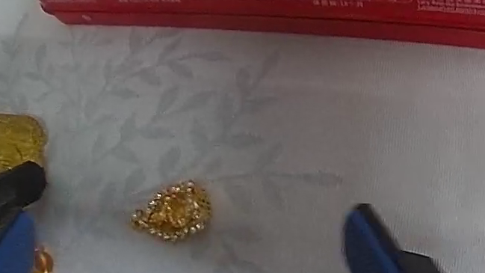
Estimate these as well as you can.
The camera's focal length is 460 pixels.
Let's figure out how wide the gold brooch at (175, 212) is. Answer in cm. Around 1.9 cm.
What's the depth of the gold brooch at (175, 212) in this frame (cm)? Around 15.3 cm.
